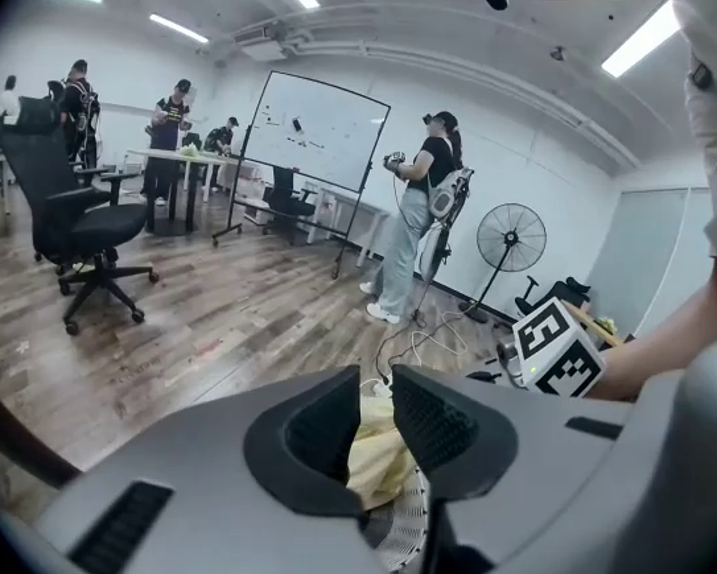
The camera's distance to pixel (x=547, y=160) comes out to 5.6 ft.
The camera's distance to pixel (x=376, y=114) comes out to 4.7 ft.
The camera's distance to pixel (x=382, y=201) comes out to 8.8 ft.
The camera's distance to pixel (x=355, y=335) comes out to 4.3 ft.
The camera's distance to pixel (x=413, y=178) comes out to 3.9 ft.
The camera's distance to pixel (x=271, y=247) comes out to 6.8 ft.
The distance from pixel (x=250, y=112) to pixel (x=413, y=178) is 13.7 ft.
Along the camera's viewing axis, pixel (x=250, y=112) is 9.6 ft out.
